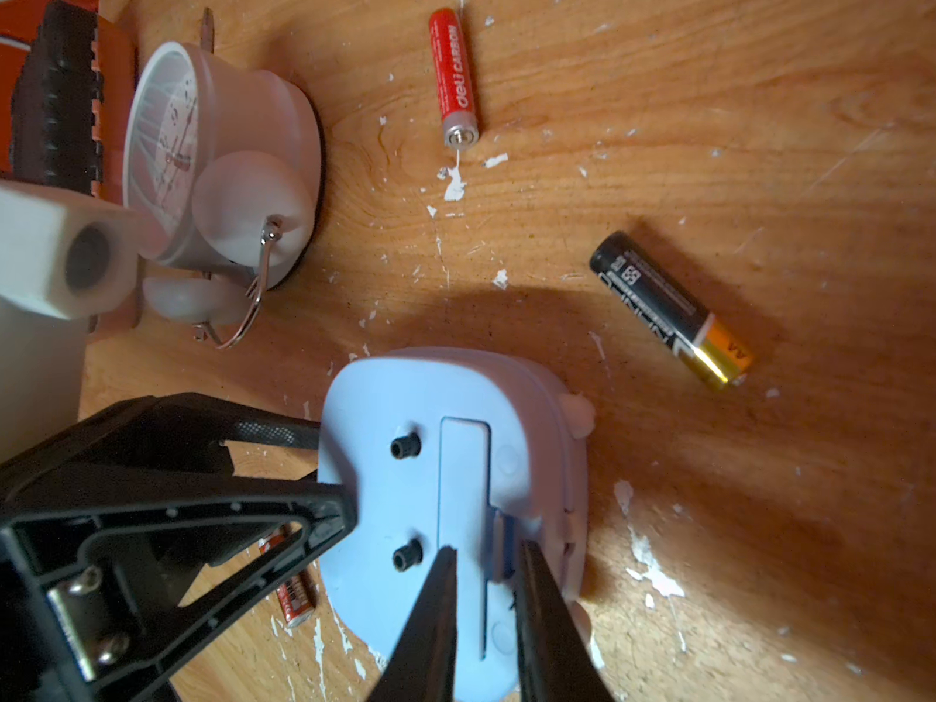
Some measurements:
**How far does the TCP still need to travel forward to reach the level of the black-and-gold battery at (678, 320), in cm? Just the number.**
3.2

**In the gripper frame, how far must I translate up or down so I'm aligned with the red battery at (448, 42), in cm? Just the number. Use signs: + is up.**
11.6

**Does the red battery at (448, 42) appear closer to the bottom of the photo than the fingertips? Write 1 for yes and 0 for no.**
0

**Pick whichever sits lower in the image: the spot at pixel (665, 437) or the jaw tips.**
the jaw tips

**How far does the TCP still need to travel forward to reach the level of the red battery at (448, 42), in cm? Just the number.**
11.8

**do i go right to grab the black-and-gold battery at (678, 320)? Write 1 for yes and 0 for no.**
1

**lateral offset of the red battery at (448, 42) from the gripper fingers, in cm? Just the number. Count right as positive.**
-1.7

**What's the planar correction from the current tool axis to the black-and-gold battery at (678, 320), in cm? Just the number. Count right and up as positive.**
(4.8, 4.7)

